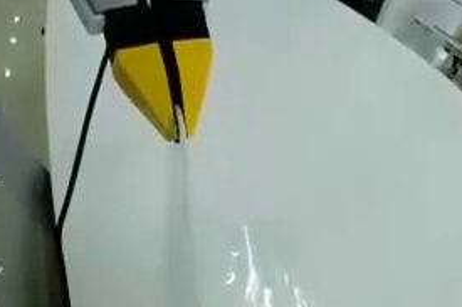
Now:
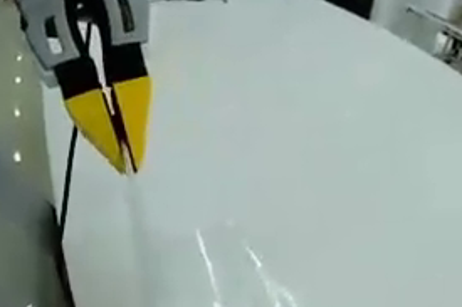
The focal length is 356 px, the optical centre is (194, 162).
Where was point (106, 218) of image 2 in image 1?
[106, 191]
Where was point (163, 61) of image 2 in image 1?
hidden
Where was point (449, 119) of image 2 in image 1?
[451, 135]
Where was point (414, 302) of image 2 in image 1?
out of view
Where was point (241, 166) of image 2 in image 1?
[250, 152]
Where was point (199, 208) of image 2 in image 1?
[205, 191]
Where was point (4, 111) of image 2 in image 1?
out of view
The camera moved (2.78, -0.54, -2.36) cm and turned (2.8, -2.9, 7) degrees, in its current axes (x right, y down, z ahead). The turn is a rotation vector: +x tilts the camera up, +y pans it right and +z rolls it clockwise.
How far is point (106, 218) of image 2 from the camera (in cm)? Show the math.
Match in image 1: (106, 191)
Lens distortion: small
With the camera's turn undone = (106, 191) rotated by (-2.8, 2.9, -7) degrees = (130, 218)
Disparity in x = 130 - 106 = 24 px
Pixels from centre = 130 - 194 = -64 px
Depth = (focal length * move right - pixels from centre * move ahead) / disparity = (356 * 2.78 - (-64) * (-2.36)) / 24 = (989.68 - 151.04) / 24 = 838.64 / 24 = 34.9 cm
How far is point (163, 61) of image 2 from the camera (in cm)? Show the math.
Match in image 1: hidden, so can't triangulate
Estimated depth: about 65.6 cm
